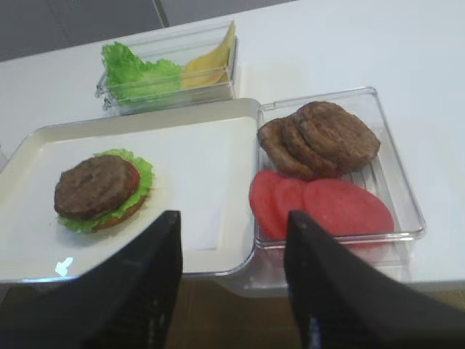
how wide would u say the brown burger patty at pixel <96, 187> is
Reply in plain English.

About 3.5 inches across.

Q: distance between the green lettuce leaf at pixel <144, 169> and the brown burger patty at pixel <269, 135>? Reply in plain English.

Estimated: 6.4 inches.

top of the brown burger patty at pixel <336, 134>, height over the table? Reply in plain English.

It reaches 2.6 inches.

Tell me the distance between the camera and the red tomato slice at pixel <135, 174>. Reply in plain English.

Its depth is about 16.5 inches.

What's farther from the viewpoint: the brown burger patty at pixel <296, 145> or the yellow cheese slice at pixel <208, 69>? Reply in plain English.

The more distant is the yellow cheese slice.

